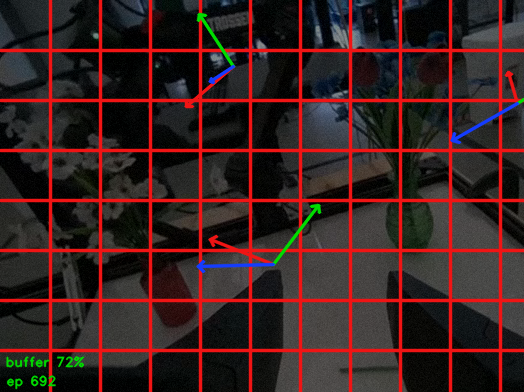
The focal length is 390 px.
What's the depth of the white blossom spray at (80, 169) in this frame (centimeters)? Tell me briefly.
Roughly 45.4 cm from the viewpoint.
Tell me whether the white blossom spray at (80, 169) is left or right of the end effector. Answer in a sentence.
I'm going with left.
